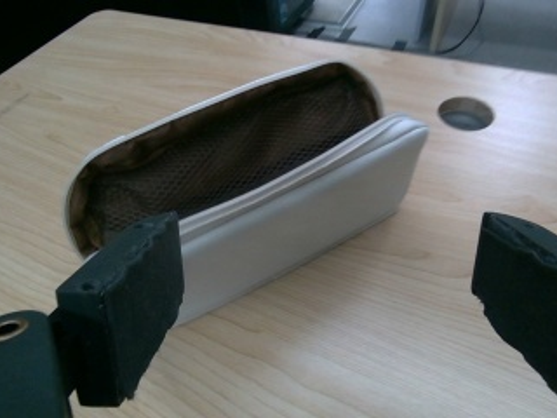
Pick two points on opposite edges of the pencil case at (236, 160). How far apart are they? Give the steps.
Actual size ≈ 12.3 cm
Opposite edges: (207, 101), (291, 269)
Size in the image = √((291 - 207)² + (269 - 101)²) = 188 px
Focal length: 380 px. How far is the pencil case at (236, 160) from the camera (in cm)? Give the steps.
Depth = focal length × actual size / size in the image = 380 × 12.3 / 188 = 24.9 cm
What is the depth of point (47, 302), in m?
0.273
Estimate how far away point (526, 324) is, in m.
0.078
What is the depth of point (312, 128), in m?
0.246
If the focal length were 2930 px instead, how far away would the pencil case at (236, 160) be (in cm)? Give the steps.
Depth = focal length × actual size / size in the image = 2930 × 12.3 / 188 = 191.7 cm
